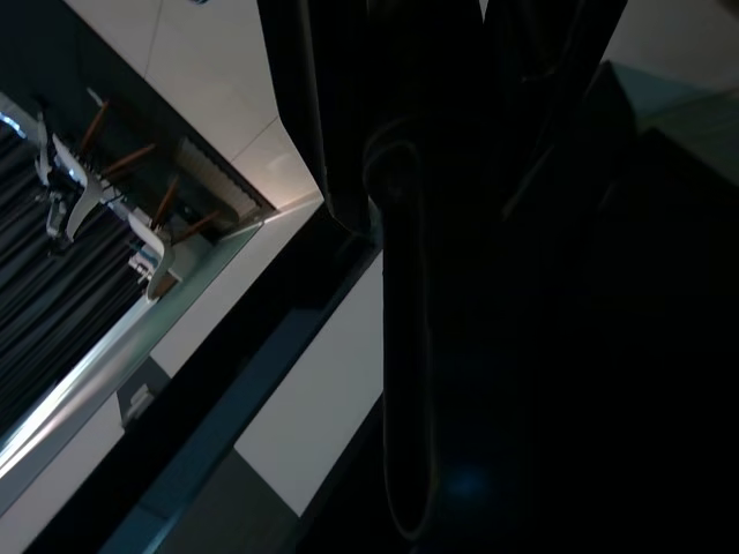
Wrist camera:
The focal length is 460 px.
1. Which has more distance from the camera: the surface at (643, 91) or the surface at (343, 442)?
the surface at (643, 91)
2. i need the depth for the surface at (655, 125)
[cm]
~94.2 cm
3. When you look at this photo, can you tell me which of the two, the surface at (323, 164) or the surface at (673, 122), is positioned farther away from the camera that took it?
the surface at (673, 122)
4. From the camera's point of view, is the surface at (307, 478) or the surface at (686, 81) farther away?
the surface at (686, 81)
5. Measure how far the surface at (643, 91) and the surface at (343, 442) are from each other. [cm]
~87.2 cm
